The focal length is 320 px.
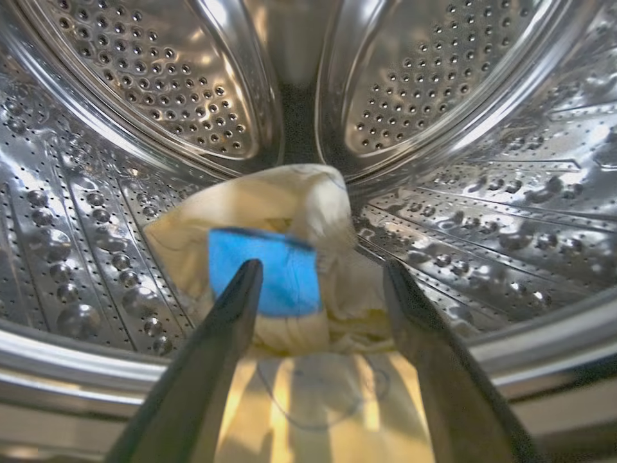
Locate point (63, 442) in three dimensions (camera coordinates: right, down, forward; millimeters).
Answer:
(-83, 71, 105)

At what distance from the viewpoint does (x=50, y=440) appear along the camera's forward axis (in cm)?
10.5

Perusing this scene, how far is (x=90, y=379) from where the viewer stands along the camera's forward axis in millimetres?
121

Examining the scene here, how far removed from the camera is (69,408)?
113mm

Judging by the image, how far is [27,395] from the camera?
111 millimetres

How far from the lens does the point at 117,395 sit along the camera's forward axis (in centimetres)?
12.0

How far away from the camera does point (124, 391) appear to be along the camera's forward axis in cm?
12.0

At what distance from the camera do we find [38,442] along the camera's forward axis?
4.07 inches

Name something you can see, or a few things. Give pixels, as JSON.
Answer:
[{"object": "cream garment", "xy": [275, 205]}, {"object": "drum", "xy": [493, 192]}]

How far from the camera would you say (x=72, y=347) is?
12.2 cm
